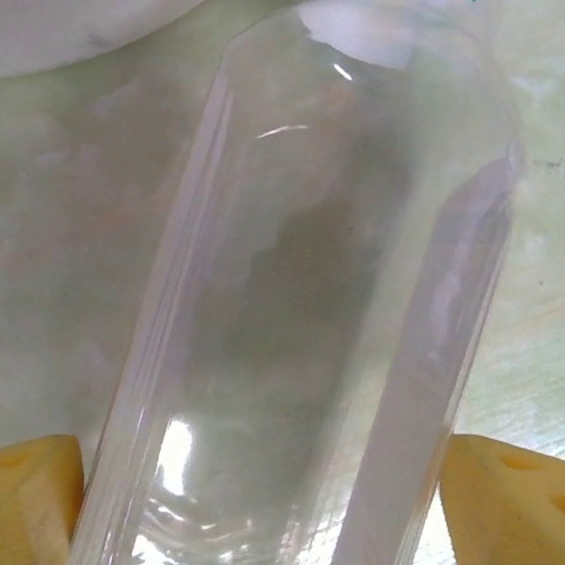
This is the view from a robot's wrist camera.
1. What is the fingertip distance to the bottle seen at <332, 245>? Use centimeters. Number only.
6.0
